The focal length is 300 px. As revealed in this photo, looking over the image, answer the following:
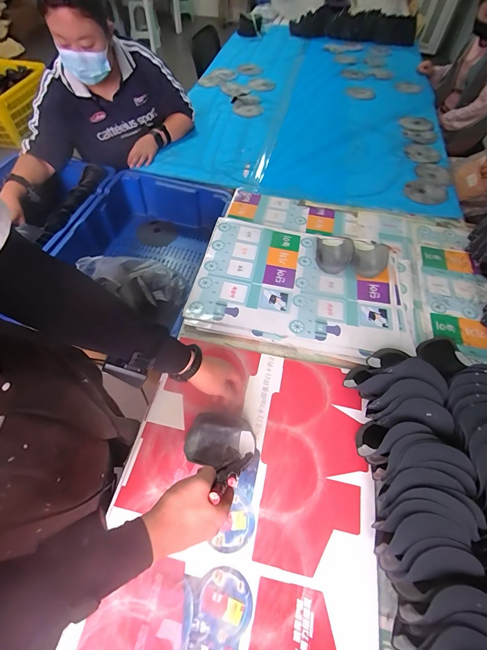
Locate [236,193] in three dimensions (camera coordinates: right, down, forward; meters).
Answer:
(-0.025, -0.467, 1.079)

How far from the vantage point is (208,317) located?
765 millimetres

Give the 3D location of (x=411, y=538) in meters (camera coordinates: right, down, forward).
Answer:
(0.270, 0.342, 0.487)

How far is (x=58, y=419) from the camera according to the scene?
388 mm

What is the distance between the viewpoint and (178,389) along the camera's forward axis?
658mm

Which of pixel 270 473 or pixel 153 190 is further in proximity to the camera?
pixel 153 190

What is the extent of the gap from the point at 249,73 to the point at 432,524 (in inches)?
86.02

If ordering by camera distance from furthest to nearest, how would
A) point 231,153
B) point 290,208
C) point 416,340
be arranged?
point 231,153
point 290,208
point 416,340

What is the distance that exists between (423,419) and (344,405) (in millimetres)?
149

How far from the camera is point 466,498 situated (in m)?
0.480

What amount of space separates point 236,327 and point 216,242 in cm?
31.2

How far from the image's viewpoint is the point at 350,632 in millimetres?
468

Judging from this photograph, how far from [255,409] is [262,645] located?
1.176 ft

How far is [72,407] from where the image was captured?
426mm

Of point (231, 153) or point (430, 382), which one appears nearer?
point (430, 382)

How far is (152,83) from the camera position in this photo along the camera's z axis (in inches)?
46.78

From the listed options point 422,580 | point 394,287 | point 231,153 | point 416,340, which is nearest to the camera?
point 422,580

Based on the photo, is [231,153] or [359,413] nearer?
[359,413]

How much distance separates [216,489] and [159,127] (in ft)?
4.474

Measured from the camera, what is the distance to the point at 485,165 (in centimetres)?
137.3

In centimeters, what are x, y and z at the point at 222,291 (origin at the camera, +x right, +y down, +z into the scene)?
(-5.7, -9.1, 82.2)

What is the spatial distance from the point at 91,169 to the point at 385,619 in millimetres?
1485

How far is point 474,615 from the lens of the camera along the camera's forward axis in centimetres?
42.3
